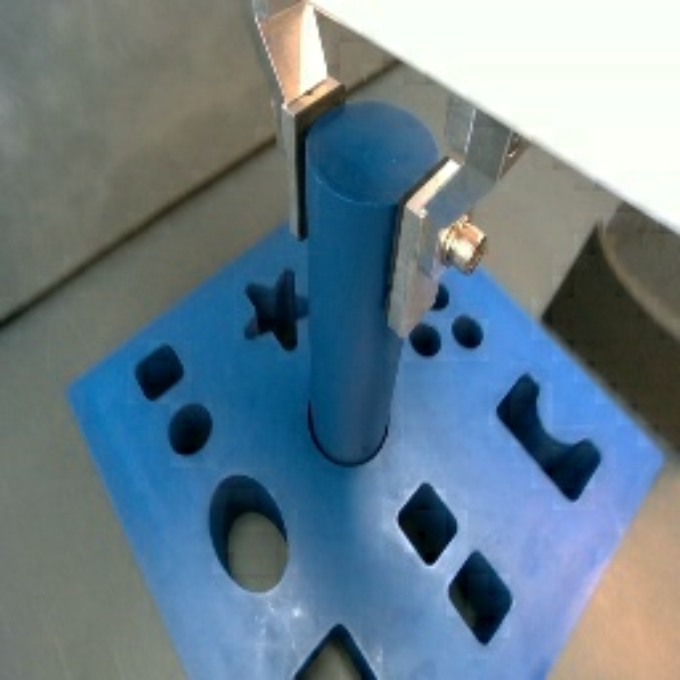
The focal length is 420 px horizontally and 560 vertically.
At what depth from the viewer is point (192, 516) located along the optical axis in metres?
0.195

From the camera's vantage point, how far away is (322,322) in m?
0.150

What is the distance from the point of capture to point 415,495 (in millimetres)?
210

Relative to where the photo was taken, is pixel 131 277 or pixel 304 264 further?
pixel 131 277

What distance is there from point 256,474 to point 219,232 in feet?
0.596

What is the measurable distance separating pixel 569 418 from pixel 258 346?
0.565 feet

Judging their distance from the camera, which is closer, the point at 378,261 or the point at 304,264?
the point at 378,261

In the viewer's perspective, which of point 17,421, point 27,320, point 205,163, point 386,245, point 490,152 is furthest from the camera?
point 205,163

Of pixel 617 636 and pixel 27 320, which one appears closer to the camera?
pixel 617 636

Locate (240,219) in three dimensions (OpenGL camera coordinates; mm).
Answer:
(-75, 76, -341)

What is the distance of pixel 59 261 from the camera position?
29.9 centimetres

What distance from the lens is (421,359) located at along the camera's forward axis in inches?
9.23

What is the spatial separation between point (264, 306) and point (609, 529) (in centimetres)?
20.8

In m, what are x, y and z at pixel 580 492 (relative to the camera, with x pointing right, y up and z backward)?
(0.126, -0.057, -0.209)

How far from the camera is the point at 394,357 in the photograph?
163mm

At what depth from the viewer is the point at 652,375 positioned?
0.261 metres

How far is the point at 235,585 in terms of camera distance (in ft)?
0.599

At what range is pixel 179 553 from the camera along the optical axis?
187mm

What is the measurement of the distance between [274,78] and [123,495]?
0.159m

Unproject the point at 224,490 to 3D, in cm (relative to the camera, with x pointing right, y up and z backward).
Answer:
(-5.4, -5.5, -20.8)

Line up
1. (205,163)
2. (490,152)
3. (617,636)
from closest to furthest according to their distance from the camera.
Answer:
1. (490,152)
2. (617,636)
3. (205,163)

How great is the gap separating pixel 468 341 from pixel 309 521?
131 millimetres

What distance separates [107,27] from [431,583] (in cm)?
34.5
